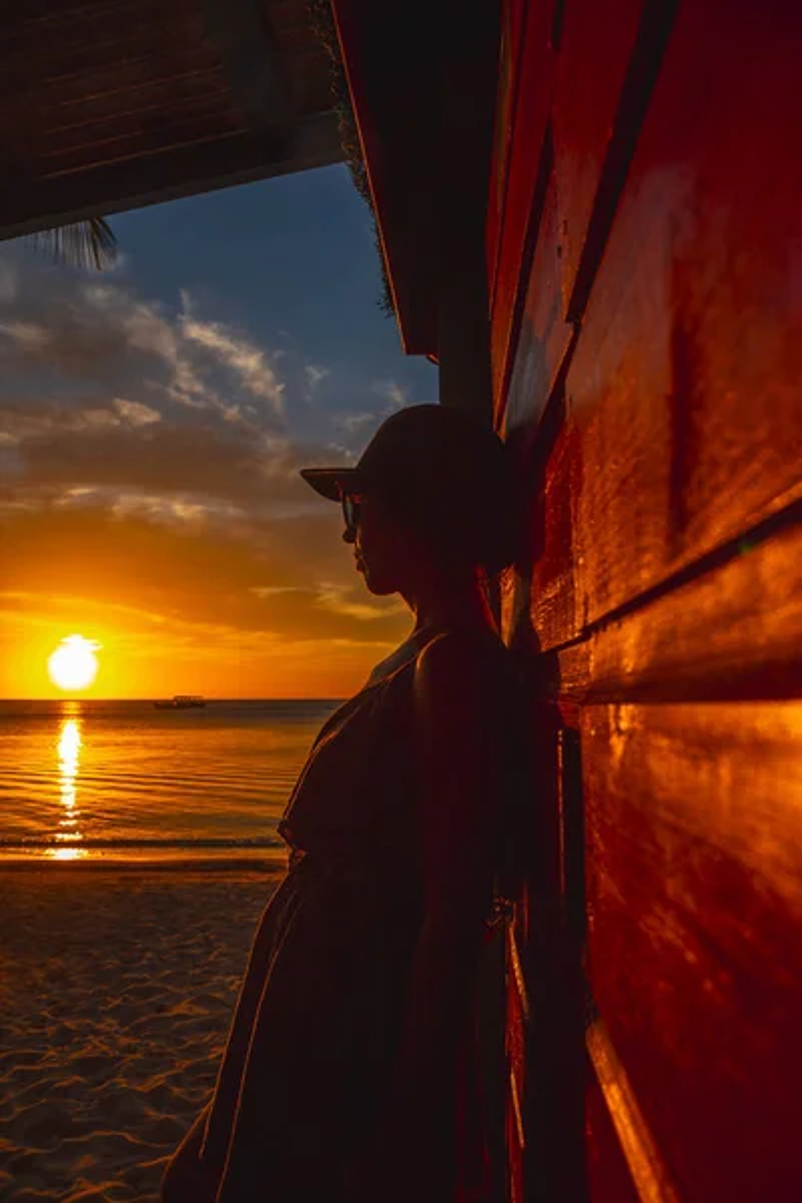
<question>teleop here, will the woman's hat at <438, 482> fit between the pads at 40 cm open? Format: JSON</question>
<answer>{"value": true}</answer>
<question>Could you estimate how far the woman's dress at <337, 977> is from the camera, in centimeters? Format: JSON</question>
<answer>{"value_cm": 101.9}</answer>
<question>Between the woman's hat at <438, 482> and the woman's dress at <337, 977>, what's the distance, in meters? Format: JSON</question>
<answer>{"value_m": 0.555}</answer>
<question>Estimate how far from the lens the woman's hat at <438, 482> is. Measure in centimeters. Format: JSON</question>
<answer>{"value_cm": 115.8}</answer>
